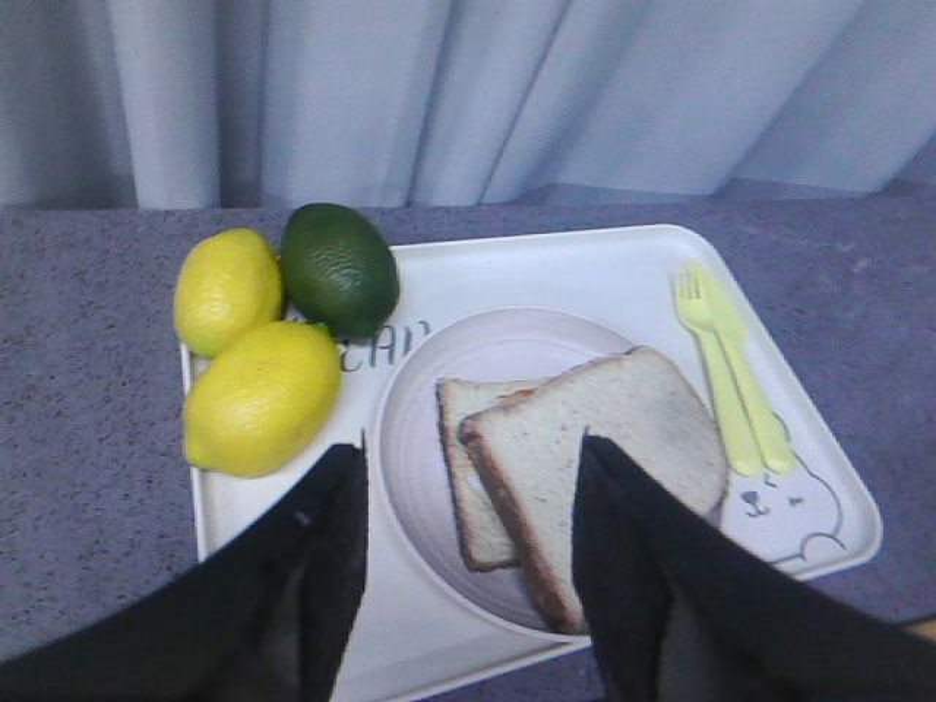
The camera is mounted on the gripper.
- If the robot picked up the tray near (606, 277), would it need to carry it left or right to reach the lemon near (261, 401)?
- left
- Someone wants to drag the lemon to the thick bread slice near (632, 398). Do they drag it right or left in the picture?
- right
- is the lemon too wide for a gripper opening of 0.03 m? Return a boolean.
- true
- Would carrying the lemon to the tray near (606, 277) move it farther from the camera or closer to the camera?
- farther
